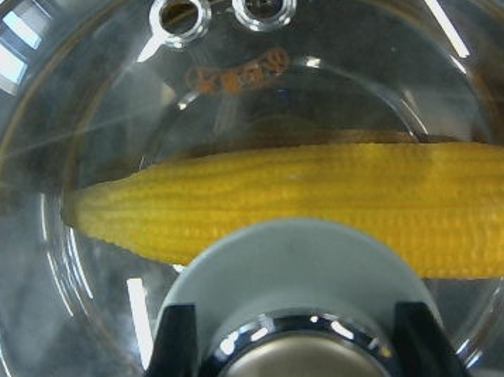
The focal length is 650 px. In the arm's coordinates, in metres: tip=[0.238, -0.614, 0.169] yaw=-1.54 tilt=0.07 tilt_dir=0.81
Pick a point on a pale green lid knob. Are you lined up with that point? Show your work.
Pale green lid knob: at (285, 275)
Going straight down, the gripper lands at: (294, 338)
Error right in the picture: about -0.002 m
Error up in the picture: about 0.020 m
Picture right, in the arm's axes = (cos(yaw), sin(yaw)) = (cos(-1.54), sin(-1.54)) = (0.031, -1.000)
Picture up, in the arm's axes = (-sin(yaw), cos(yaw)) = (1.000, 0.031)
Move = error right * picture right + error up * picture up = -0.002 * (0.031, -1.000) + 0.020 * (1.000, 0.031) = (0.020, 0.003) m
Target = tip + move = (0.238, -0.614) + (0.020, 0.003) = (0.258, -0.611) m
Length of the move = sqrt(0.020^2 + 0.003^2) = 0.02022 m
Lined up (within 0.02 m)? 0.02022 >= 0.02, so no
